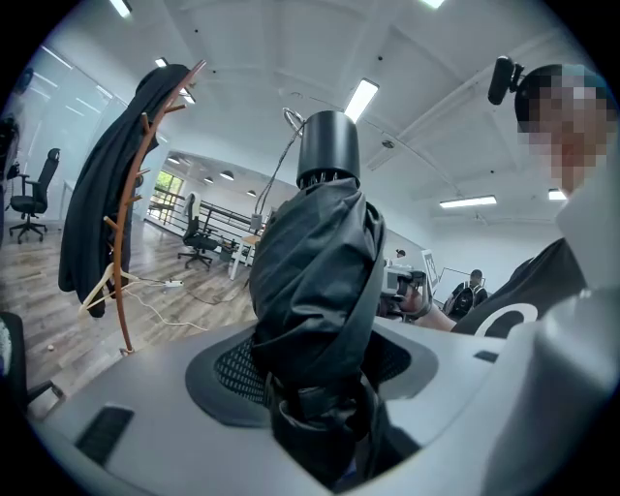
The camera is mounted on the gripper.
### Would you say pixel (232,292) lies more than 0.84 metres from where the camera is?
Yes

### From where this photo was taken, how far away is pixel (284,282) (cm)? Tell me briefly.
Pixel (284,282) appears at a camera distance of 8 centimetres.

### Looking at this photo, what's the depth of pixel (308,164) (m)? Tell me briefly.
Along the camera's viewing axis, pixel (308,164) is 0.10 metres out.

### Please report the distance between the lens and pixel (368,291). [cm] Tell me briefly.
Pixel (368,291) lies at roughly 8 centimetres from the camera.

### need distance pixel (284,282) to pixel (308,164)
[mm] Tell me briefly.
The estimated distance from pixel (308,164) to pixel (284,282) is 85 millimetres.

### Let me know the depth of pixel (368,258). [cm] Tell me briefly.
Pixel (368,258) is at a depth of 8 centimetres.

